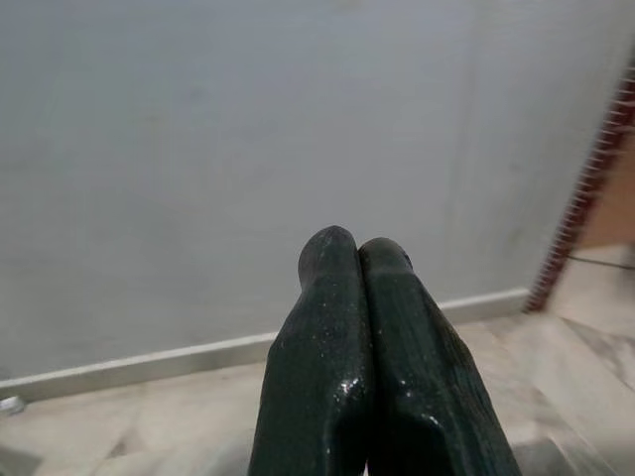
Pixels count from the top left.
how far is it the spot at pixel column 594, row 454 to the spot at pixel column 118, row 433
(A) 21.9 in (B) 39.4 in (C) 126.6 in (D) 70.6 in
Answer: B
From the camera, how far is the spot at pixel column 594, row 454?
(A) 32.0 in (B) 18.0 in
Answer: A
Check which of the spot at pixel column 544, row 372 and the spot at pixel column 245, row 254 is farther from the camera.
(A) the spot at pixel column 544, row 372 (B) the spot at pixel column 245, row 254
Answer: A
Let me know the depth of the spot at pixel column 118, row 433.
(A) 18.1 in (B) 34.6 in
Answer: B
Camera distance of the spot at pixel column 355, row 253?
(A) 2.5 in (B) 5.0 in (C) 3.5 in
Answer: C
